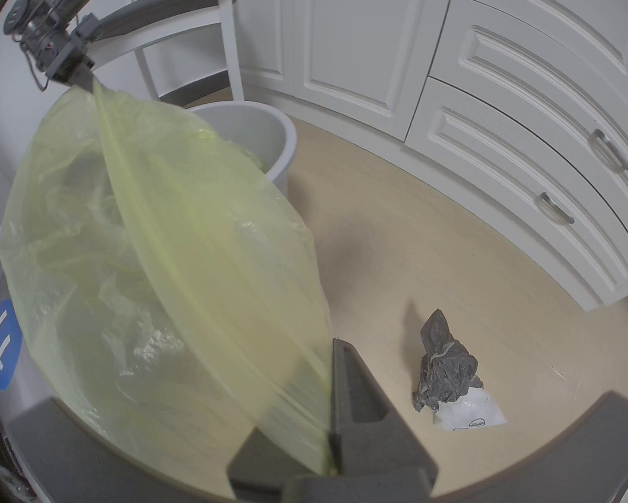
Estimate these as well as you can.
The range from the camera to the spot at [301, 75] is 48.4 cm.
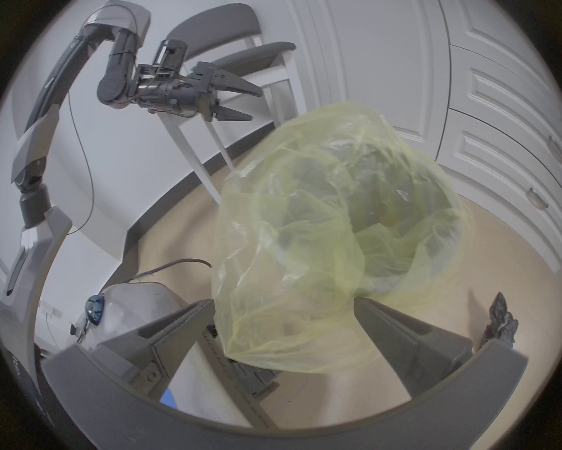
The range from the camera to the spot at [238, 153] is 91.9 cm.
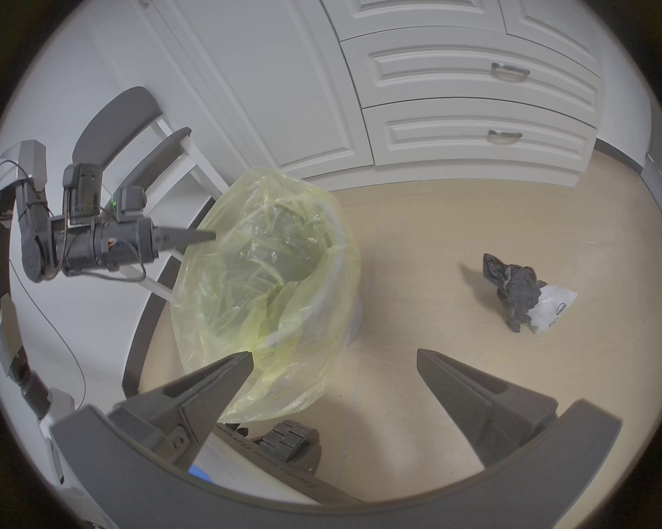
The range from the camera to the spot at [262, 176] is 23.7 cm.
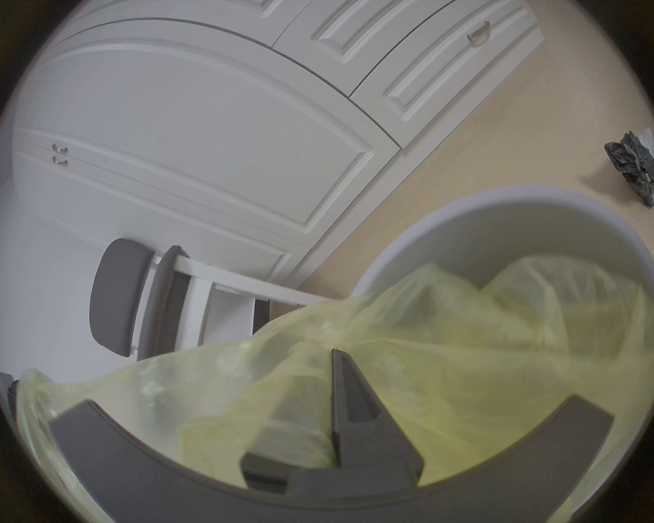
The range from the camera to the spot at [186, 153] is 29.3 cm.
